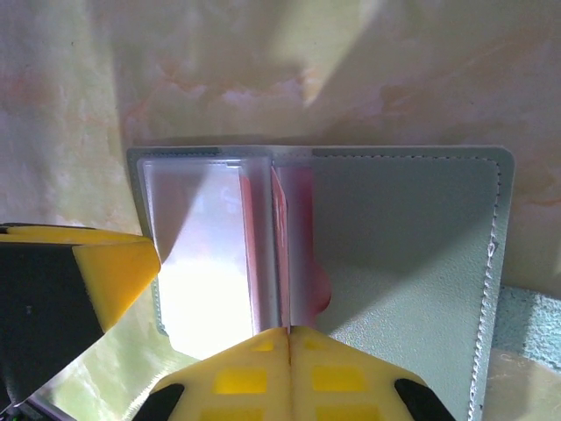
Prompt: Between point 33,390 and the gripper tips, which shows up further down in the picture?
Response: point 33,390

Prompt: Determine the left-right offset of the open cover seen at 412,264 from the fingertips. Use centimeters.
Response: 4.0 cm to the right

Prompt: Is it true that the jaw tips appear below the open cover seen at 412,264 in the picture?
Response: yes

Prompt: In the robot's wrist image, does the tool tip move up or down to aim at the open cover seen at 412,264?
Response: up

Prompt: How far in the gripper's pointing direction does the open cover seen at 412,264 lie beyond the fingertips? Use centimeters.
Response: 2.3 cm

